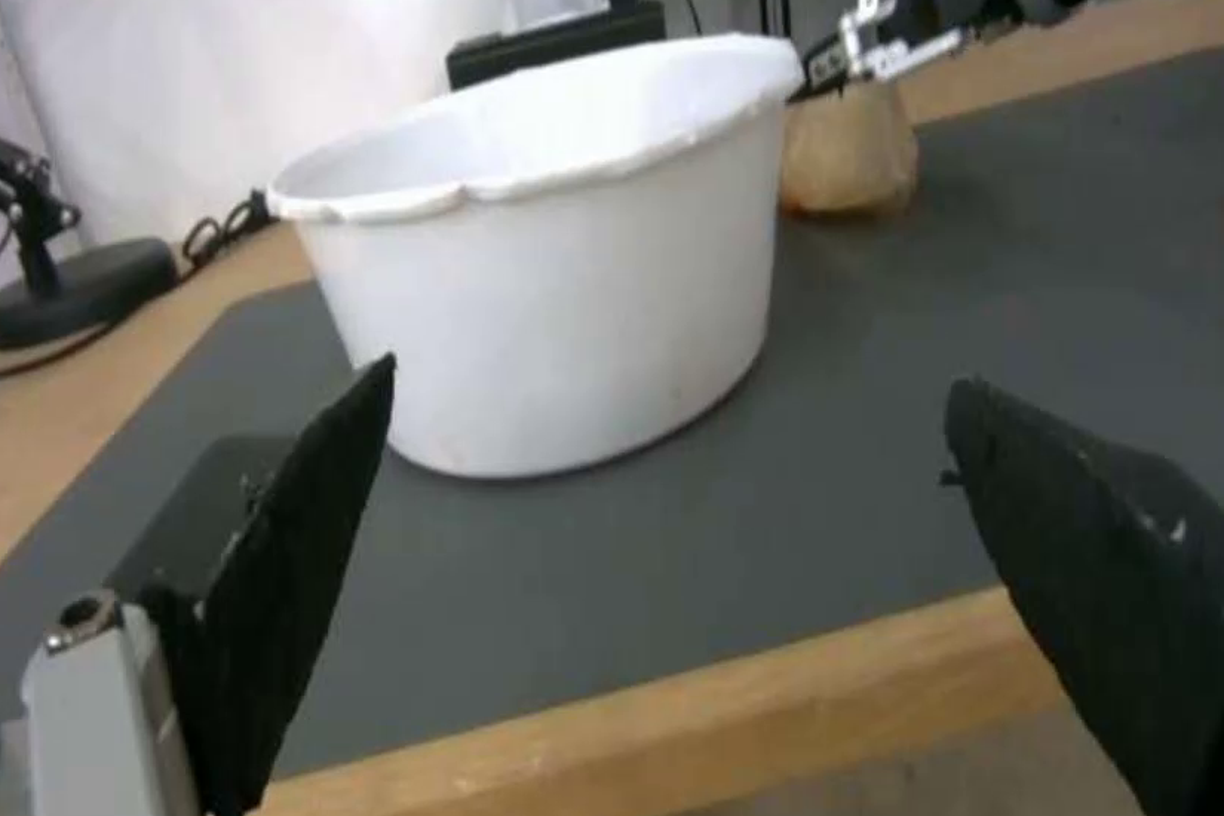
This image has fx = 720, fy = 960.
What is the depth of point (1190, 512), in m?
0.084
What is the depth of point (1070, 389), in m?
0.251
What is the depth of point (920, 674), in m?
0.186
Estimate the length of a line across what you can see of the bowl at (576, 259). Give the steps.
True size ≈ 17.4 cm
Edges: (340, 339), (777, 193)
Size in the image = √((777 - 340)² + (339 - 193)²) = 461 px
